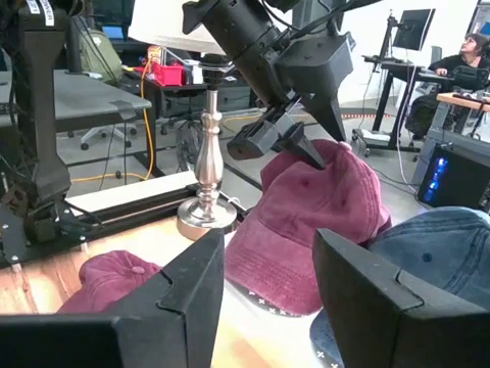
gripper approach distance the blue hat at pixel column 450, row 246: 7.8 inches
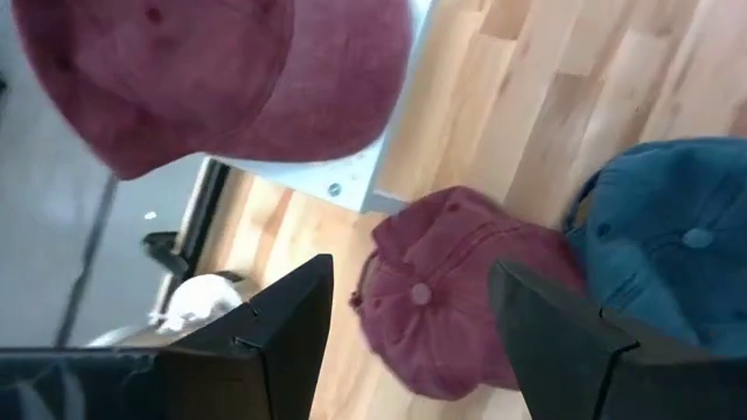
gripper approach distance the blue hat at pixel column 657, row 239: 6.4 inches
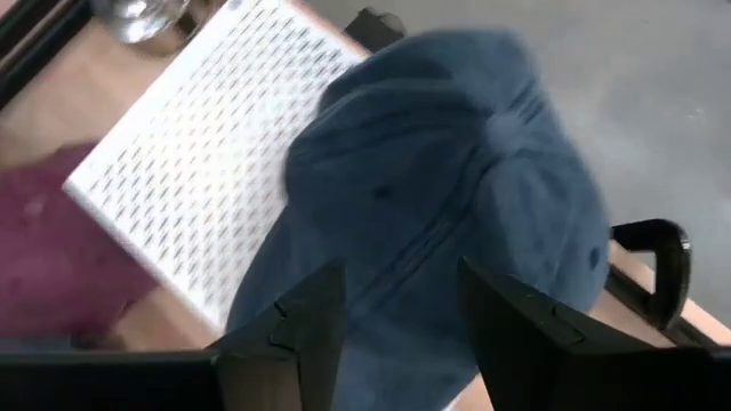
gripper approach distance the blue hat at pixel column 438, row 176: 2.6 inches
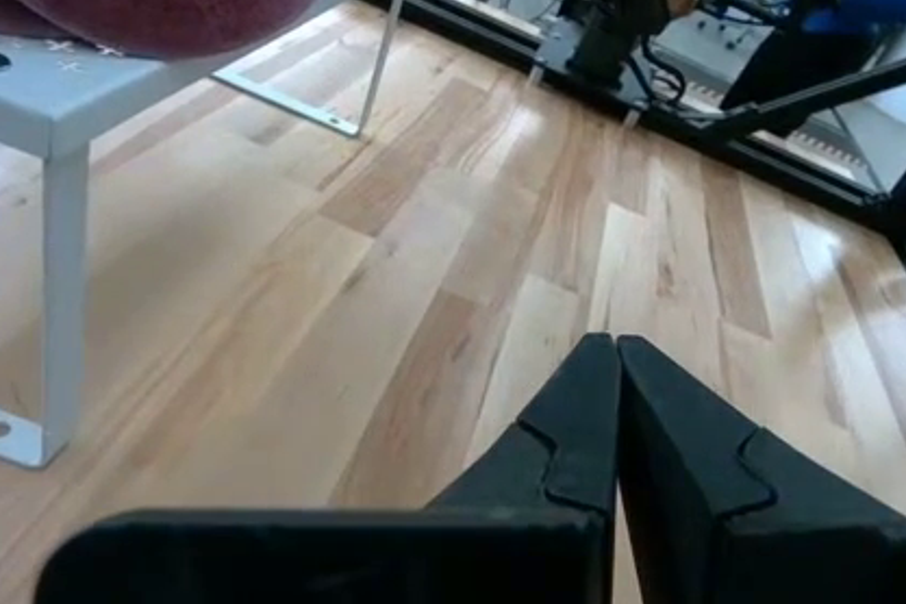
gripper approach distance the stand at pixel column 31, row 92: 2.7 inches
